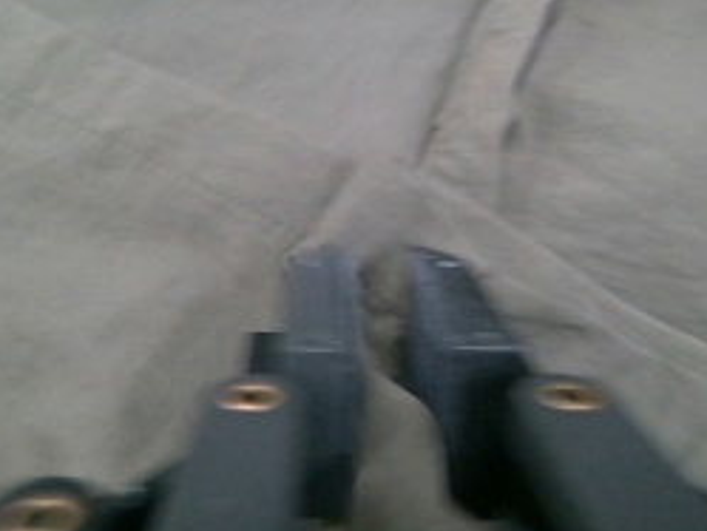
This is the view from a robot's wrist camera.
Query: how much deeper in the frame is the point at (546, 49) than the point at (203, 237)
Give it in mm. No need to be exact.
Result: 25 millimetres
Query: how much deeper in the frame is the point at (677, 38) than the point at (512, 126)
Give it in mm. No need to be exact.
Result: 30 millimetres
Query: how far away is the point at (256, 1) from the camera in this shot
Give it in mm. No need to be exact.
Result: 136 millimetres
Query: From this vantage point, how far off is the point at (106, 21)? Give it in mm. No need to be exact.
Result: 131 millimetres
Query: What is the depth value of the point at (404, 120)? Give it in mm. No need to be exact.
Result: 128 millimetres
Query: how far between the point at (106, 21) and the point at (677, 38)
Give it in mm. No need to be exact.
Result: 125 millimetres
